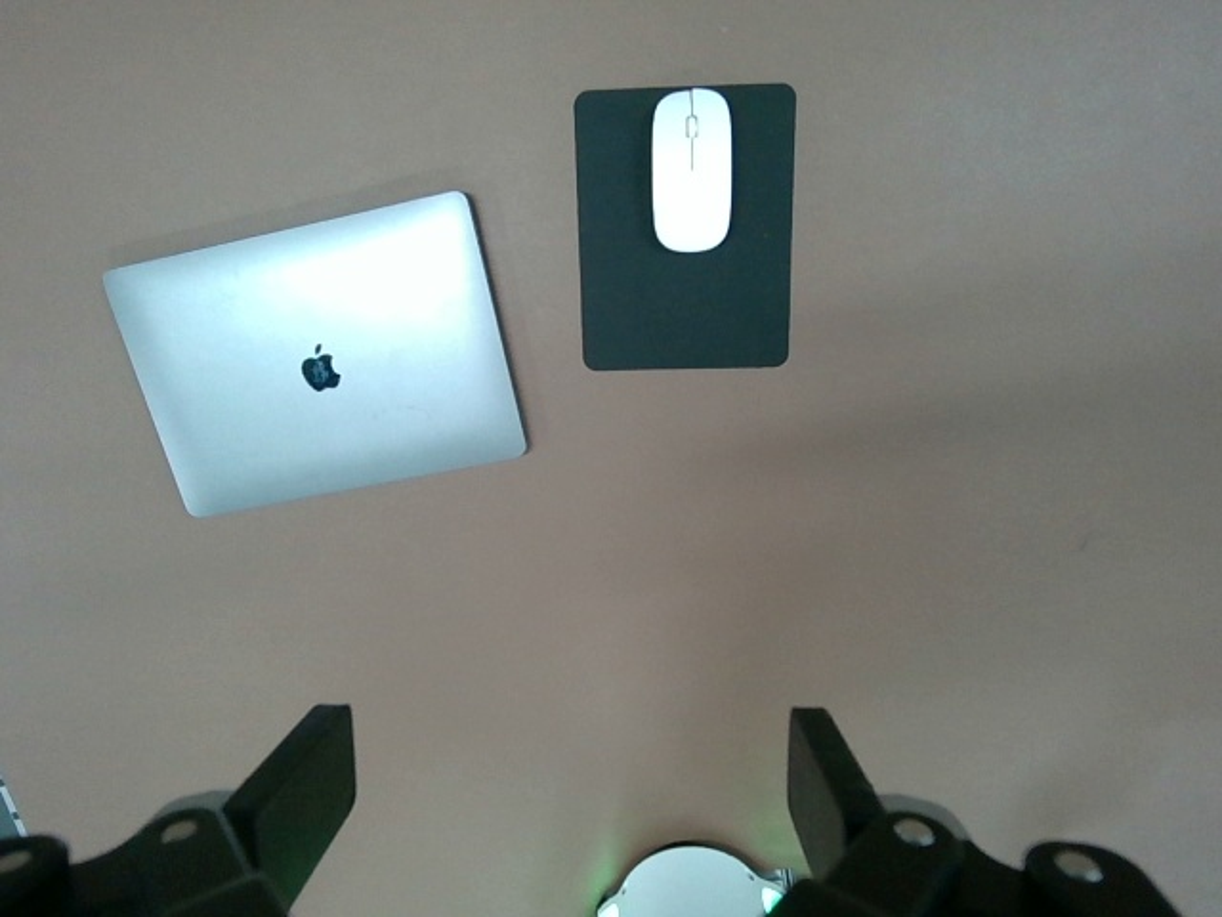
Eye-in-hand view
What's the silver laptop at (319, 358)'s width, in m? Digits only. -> 0.210
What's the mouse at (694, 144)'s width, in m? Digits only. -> 0.057
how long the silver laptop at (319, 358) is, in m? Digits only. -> 0.306
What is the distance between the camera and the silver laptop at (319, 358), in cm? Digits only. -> 60.0
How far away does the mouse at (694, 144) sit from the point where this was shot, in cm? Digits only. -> 53.7
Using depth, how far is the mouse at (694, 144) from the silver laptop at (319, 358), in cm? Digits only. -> 33.8
